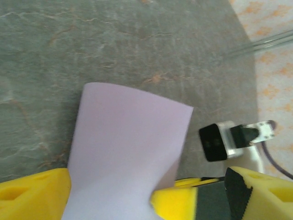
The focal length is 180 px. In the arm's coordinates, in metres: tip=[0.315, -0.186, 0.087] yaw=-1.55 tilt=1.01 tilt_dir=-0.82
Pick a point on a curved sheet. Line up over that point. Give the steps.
Curved sheet: at (128, 147)
Where the gripper would land: (91, 167)
Error right in the image ≈ 0.022 m
Error up in the image ≈ 0.015 m
Image right, in the arm's axes = (cos(yaw), sin(yaw)) = (cos(-1.55), sin(-1.55)) = (0.021, -1.000)
Image up, in the arm's axes = (-sin(yaw), cos(yaw)) = (1.000, 0.021)
Move = error right × image right + error up × image up = 0.022 × (0.021, -1.000) + 0.015 × (1.000, 0.021) = (0.015, -0.022) m
Goal = tip + move = (0.315, -0.186) + (0.015, -0.022) = (0.330, -0.208) m
Distance to move = √(0.015² + (-0.022)²) = 0.027 m
Lined up before the move (within 0.02 m)? 0.027 ≥ 0.02, so no
